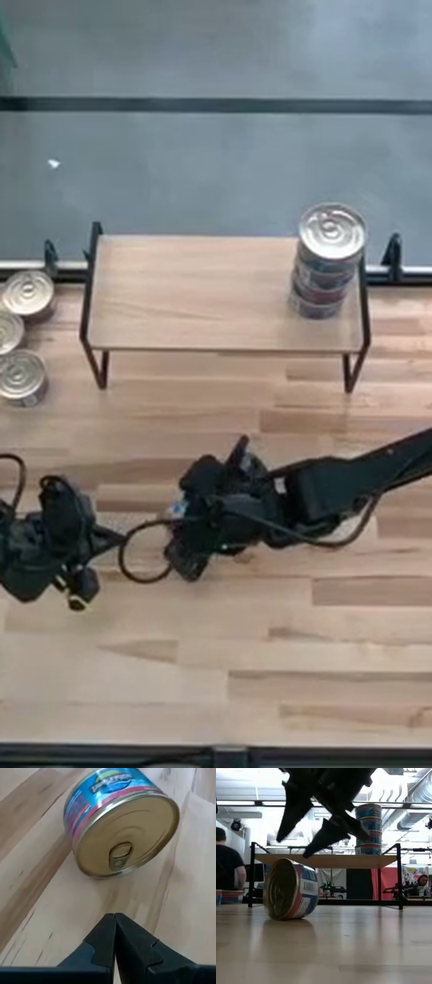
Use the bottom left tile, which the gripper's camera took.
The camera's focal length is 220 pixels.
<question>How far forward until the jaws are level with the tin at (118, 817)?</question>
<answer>Around 1.9 inches forward.</answer>
